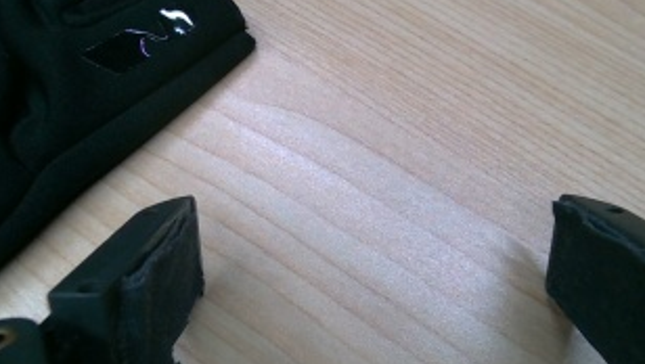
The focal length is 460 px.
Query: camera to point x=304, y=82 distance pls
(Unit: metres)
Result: 0.132 meters.
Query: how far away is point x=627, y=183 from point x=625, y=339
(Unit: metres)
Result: 0.064 meters.
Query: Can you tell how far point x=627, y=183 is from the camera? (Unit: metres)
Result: 0.117 meters.
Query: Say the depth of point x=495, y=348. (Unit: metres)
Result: 0.098 meters.
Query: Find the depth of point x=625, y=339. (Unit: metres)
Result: 0.068 meters.
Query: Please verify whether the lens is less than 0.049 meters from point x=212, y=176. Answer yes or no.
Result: No.
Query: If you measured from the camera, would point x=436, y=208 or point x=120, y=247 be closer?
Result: Point x=120, y=247.
